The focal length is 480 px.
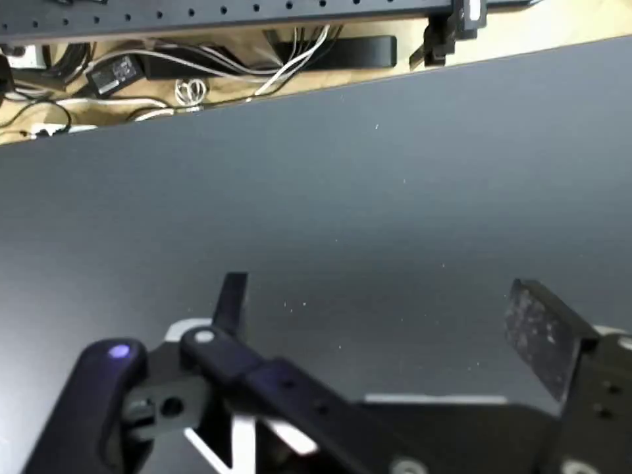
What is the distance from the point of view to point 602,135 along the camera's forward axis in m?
0.457

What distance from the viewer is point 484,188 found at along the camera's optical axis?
46.9 cm

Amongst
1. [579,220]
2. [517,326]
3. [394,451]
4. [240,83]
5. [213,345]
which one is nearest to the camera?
[394,451]

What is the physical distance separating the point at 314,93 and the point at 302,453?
1.343ft

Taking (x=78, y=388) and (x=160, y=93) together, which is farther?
(x=160, y=93)

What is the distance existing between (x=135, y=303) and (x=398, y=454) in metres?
0.479

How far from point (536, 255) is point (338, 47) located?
0.878m

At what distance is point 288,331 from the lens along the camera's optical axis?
506 mm

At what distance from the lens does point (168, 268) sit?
0.494m

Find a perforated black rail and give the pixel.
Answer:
[195,14]

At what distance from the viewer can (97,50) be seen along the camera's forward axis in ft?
3.797

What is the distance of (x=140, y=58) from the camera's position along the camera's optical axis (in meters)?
1.171

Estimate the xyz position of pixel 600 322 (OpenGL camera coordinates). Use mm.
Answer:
(282, -85, -497)

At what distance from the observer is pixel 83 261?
1.622ft

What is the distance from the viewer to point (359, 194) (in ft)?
1.552

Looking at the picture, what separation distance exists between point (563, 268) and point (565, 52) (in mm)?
200

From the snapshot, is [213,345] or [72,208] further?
[72,208]

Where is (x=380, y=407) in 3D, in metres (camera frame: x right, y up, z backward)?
(0.013, -0.034, -0.097)
